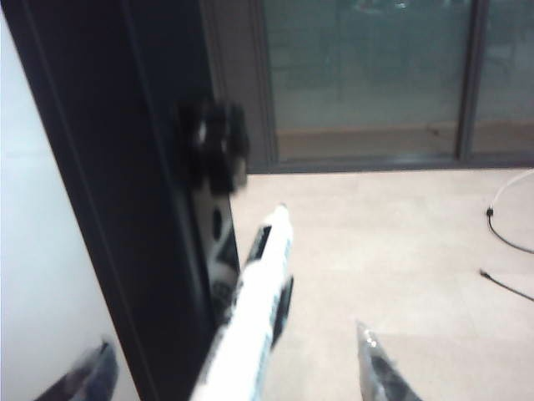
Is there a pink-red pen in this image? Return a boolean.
false
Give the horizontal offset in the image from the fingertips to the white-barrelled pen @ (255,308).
Approximately 4mm right.
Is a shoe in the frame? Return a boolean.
false
